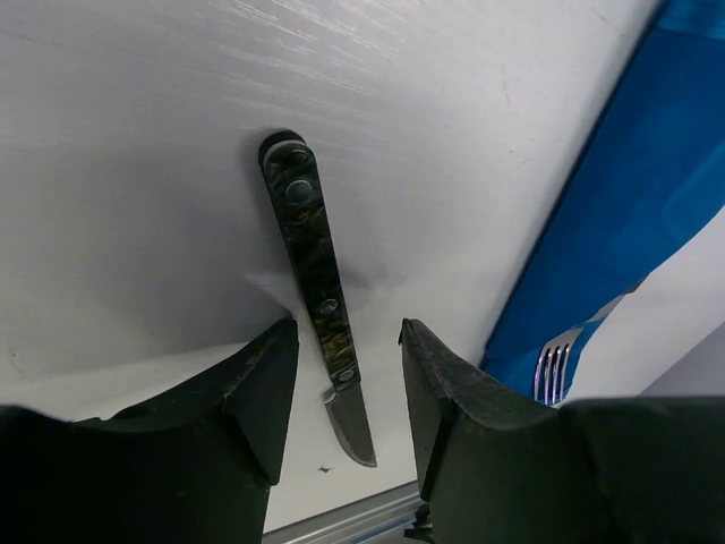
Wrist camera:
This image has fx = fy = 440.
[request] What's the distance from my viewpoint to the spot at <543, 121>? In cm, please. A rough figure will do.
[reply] around 14 centimetres
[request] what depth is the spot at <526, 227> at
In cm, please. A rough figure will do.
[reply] around 18 centimetres
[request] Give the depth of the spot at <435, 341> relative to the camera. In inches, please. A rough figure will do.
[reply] around 5 inches
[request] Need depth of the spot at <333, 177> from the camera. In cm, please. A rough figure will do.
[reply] around 12 centimetres
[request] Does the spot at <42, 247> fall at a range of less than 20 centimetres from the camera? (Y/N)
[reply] Y
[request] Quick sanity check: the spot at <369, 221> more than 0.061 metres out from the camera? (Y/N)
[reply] Y
